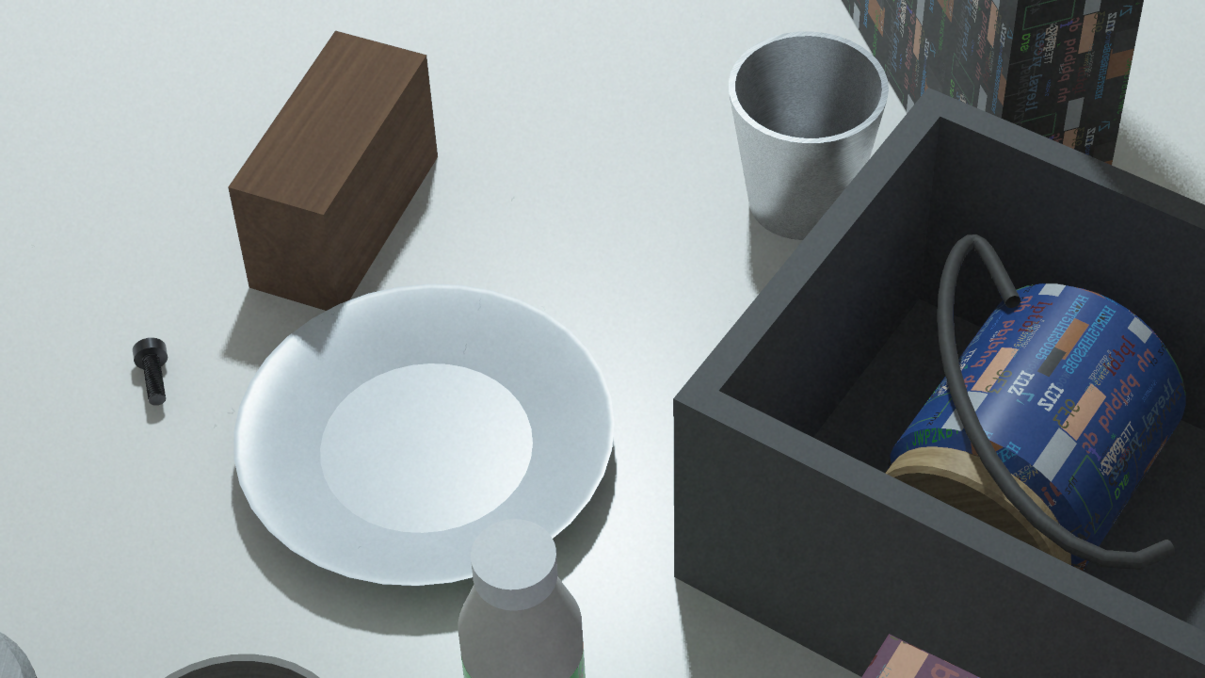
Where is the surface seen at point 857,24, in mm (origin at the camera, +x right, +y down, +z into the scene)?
(129, -159, 1223)

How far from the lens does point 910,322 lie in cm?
109.5

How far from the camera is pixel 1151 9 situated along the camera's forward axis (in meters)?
1.23

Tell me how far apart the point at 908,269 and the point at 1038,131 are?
8.6 cm

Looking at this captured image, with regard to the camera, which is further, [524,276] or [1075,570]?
[524,276]

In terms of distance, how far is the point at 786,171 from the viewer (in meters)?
1.09

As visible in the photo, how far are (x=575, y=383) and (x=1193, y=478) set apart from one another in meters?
0.27

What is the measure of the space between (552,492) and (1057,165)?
0.25m

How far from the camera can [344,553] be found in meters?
1.01

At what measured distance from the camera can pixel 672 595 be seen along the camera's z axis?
1.01 metres

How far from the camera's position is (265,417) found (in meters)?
1.05

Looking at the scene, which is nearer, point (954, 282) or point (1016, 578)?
point (1016, 578)

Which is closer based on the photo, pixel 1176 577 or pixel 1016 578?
pixel 1016 578

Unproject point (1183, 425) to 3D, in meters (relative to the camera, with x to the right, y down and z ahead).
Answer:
(0.253, 0.038, 1.054)

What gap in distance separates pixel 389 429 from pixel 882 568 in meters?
0.25

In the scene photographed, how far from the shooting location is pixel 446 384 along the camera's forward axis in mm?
1078

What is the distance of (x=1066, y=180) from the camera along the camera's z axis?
996 millimetres

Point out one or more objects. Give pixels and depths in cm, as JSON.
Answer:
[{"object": "block", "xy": [335, 171], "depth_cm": 107.5}, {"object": "plate", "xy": [421, 430], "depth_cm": 106.1}]
